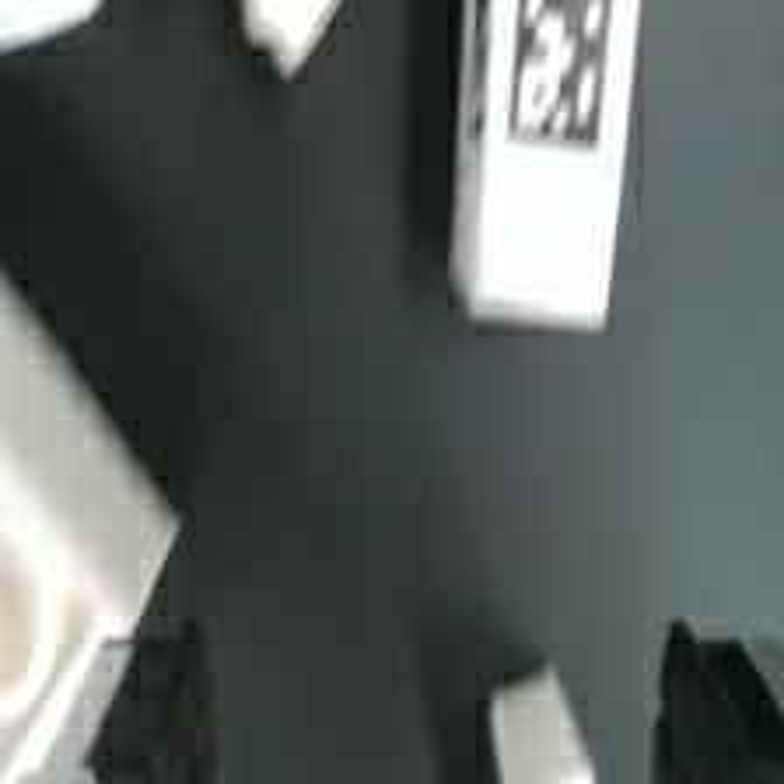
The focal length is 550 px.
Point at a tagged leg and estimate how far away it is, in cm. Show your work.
Position in the image: (551, 159)
Opposite edges: (457, 155), (621, 167)
Size in the image = sqrt((621 - 457)**2 + (167 - 155)**2) = 164 px
True size ~ 3.6 cm
Depth = focal length * true size / size in the image = 550 * 3.6 / 164 = 12.1 cm
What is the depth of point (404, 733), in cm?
16.6
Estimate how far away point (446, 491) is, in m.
0.153
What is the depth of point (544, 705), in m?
0.165
